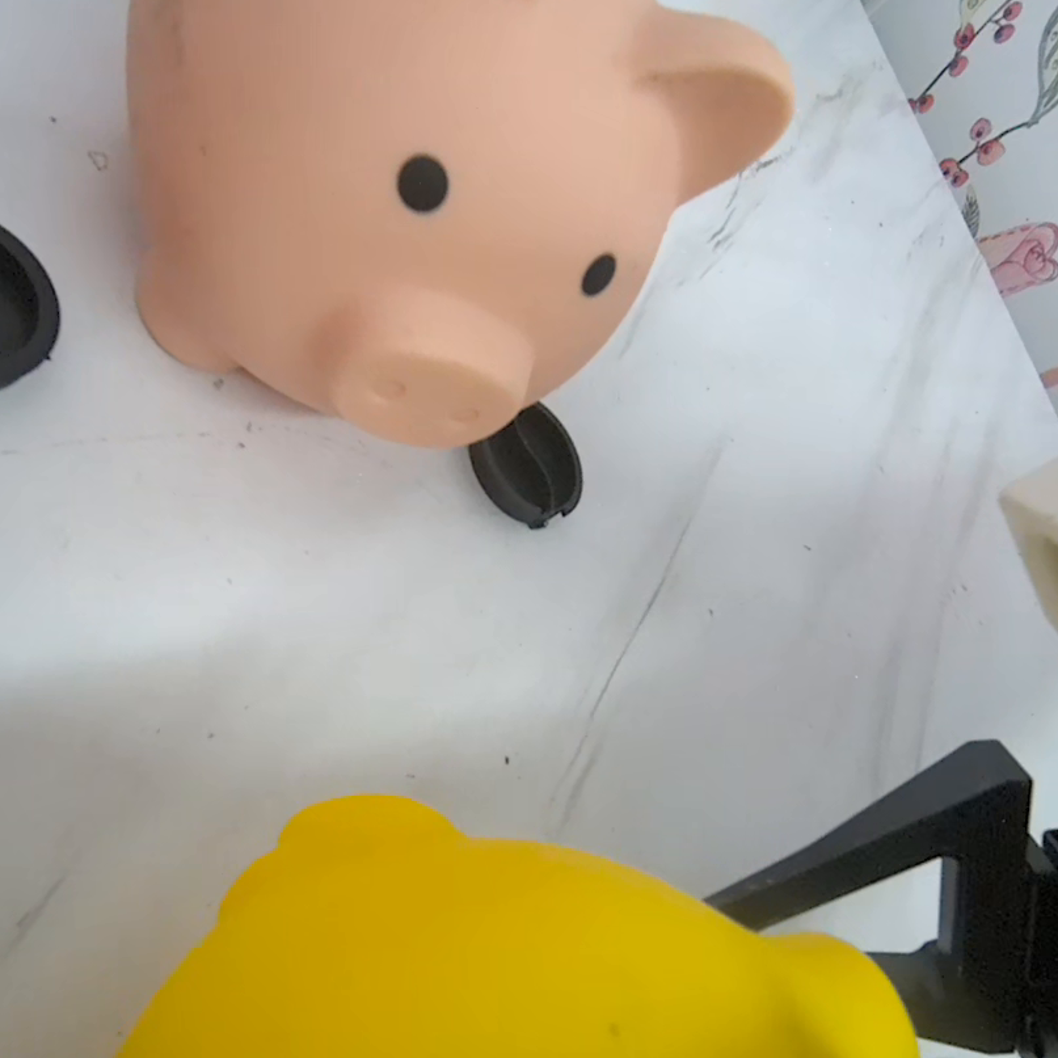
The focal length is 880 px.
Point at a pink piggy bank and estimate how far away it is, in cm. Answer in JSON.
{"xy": [430, 110], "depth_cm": 12.7}
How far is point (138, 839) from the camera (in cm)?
15.0
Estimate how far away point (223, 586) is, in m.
0.17
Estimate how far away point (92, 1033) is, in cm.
13.6
